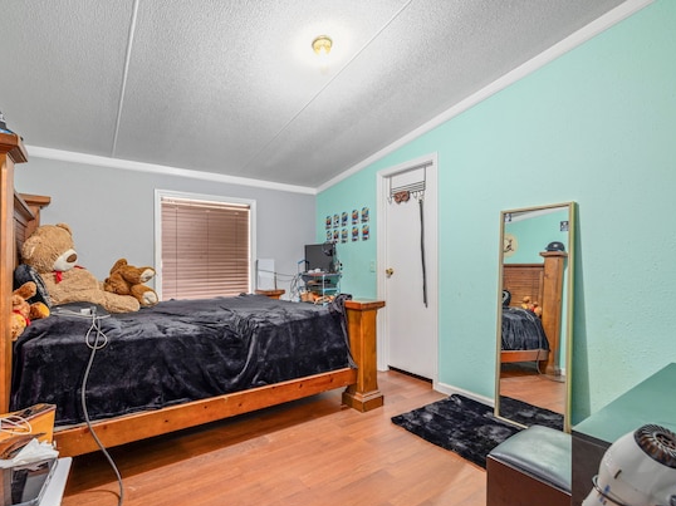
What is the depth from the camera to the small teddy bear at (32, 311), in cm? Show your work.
Edges: (16, 288), (16, 340)
True span across the view ≈ 23.8 cm
Span in the image = 340 - 288 = 52 px
Focal length ≈ 320 px
Depth = focal length × true span / span in the image = 320 × 23.8 / 52 = 146.5 cm
